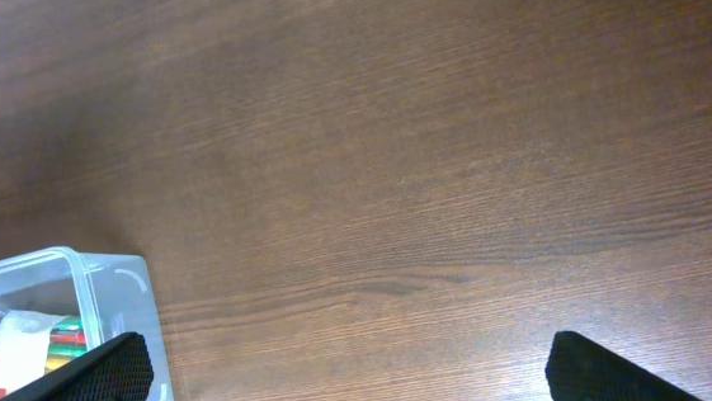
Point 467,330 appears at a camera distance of 35.2 cm.
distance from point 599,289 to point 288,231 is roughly 26.9 cm
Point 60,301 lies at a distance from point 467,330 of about 39.8 cm.
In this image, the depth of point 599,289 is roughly 34.1 cm.
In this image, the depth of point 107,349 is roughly 8.0 cm.
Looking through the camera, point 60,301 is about 40.4 cm away.
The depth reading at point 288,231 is 38.2 cm.
